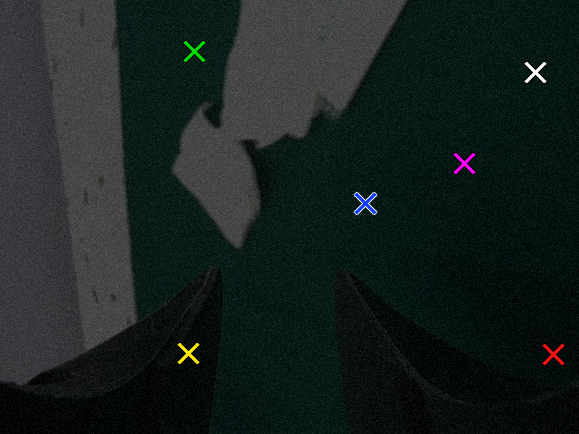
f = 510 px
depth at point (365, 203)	17.7 cm
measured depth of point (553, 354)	13.1 cm
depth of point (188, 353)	9.6 cm
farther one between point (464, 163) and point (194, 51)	Point (194, 51)
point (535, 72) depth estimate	12.3 cm
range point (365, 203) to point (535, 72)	7.0 cm
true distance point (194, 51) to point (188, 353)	19.5 cm
